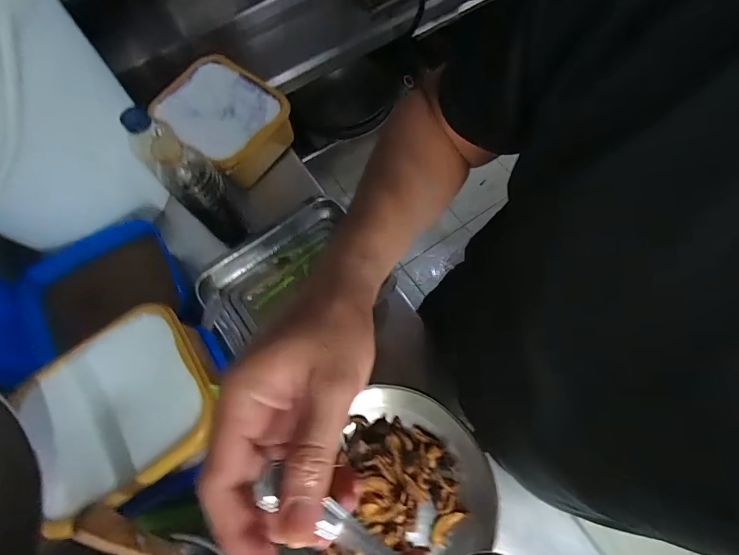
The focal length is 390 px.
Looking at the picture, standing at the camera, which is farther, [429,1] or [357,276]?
[429,1]

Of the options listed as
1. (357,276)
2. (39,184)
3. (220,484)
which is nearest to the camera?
(220,484)

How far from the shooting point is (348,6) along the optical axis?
3.147 ft

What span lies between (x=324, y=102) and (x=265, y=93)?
748 millimetres

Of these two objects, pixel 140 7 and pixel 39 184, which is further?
pixel 140 7

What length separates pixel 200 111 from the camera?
0.611 metres

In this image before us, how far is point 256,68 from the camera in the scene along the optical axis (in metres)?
1.041

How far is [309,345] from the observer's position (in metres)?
0.190

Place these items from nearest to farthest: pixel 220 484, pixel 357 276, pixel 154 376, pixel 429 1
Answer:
pixel 220 484
pixel 357 276
pixel 154 376
pixel 429 1

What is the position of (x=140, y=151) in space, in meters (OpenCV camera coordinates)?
(-0.276, -0.152, 0.469)

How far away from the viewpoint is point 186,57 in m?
0.966

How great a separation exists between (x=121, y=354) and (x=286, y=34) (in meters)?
0.889

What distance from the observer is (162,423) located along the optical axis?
386mm

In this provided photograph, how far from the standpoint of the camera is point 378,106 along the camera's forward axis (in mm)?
1333

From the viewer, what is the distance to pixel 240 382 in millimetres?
183

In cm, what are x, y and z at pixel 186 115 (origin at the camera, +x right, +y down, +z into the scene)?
(-28.5, -25.2, 60.7)

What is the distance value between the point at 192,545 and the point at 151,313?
0.744 ft

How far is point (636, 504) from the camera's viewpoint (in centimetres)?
26.0

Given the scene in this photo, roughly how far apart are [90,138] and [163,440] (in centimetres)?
44.3

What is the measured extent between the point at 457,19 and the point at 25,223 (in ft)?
4.176

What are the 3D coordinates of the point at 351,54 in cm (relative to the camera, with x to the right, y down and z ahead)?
(-5.3, -65.6, 114.9)

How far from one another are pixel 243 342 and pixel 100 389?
167mm

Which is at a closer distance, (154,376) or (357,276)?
(357,276)
